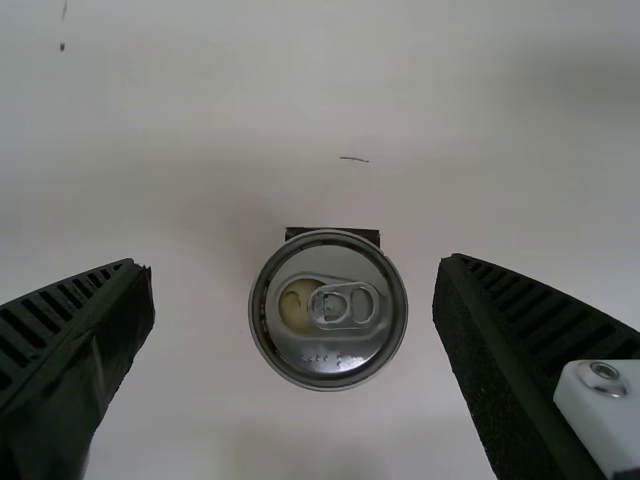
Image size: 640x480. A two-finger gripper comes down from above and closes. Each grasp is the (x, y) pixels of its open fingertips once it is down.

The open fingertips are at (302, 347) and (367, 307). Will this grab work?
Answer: No

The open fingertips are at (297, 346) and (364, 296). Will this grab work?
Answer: No

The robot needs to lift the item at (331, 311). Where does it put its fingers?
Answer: [[301, 217], [348, 406]]

